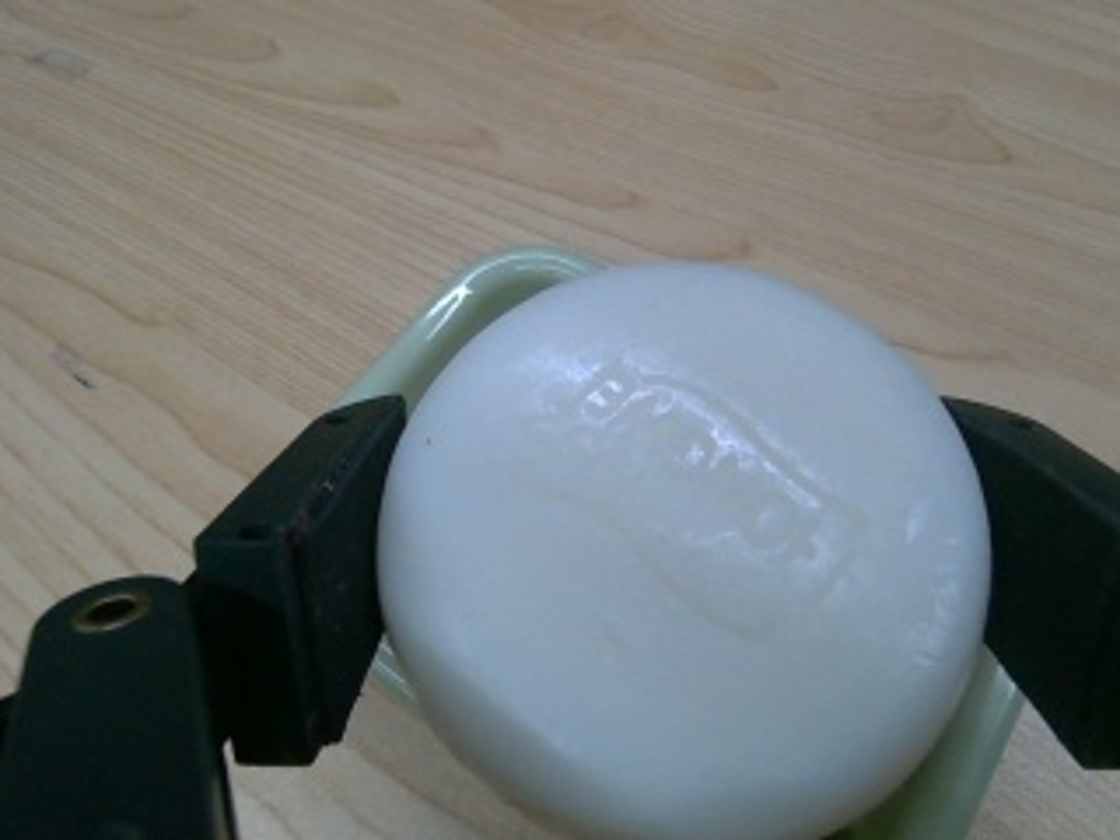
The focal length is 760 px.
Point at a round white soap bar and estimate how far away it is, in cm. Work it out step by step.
Location: (684, 516)
Edges: (383, 551), (985, 551)
Apparent span = 985 - 383 = 602 px
True span ≈ 6.2 cm
Depth = focal length · true span / apparent span = 760 · 6.2 / 602 = 7.8 cm
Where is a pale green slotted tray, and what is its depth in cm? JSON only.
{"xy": [995, 701], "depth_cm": 10.9}
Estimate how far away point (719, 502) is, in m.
0.076
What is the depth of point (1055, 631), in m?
0.075
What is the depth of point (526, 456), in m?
0.079
